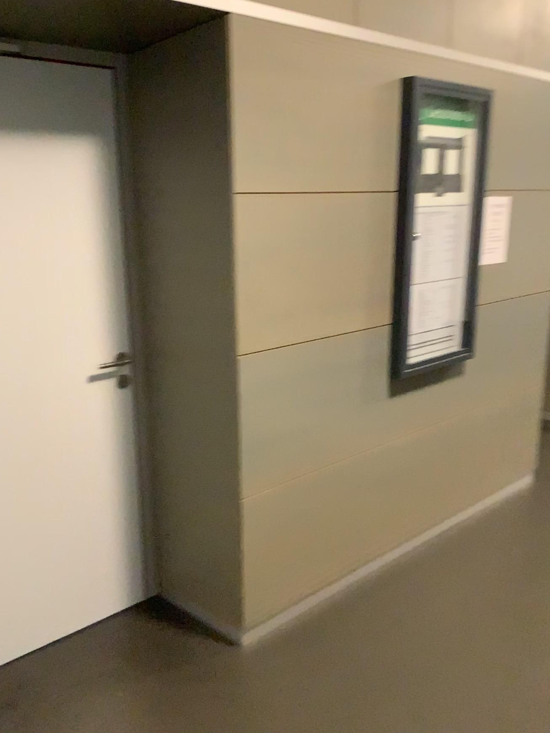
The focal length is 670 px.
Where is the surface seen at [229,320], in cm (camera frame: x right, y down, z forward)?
(-15, -15, 219)

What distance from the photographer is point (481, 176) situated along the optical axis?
9.06 feet

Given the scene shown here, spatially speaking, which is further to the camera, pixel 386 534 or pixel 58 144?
pixel 386 534

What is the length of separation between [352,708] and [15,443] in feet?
4.55

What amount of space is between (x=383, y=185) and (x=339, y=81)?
0.39 m

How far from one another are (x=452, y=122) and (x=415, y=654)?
6.62 ft

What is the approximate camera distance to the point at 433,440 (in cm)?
301

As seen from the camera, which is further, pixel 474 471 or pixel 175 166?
pixel 474 471

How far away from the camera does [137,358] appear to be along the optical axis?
243 centimetres

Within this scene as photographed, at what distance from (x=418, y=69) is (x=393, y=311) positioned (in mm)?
939

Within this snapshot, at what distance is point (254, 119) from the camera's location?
6.68ft

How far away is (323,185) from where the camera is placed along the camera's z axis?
225 centimetres

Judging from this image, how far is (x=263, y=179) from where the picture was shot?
2095 millimetres

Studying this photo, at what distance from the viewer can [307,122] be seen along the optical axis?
2.20 m

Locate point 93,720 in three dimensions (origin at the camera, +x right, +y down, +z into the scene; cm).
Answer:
(-56, 110, 208)

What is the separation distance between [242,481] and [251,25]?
1432 millimetres

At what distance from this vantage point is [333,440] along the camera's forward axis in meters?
2.56

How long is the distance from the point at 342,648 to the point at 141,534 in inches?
34.3

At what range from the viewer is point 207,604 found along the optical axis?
2505 millimetres

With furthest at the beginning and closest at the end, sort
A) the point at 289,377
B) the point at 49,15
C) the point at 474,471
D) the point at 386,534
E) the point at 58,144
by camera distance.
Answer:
the point at 474,471 > the point at 386,534 > the point at 289,377 > the point at 58,144 > the point at 49,15

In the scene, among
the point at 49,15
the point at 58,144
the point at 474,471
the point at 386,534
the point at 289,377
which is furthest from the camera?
the point at 474,471

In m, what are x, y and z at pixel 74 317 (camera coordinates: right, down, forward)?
(-0.69, -0.17, 2.30)

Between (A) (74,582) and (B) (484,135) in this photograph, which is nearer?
(A) (74,582)
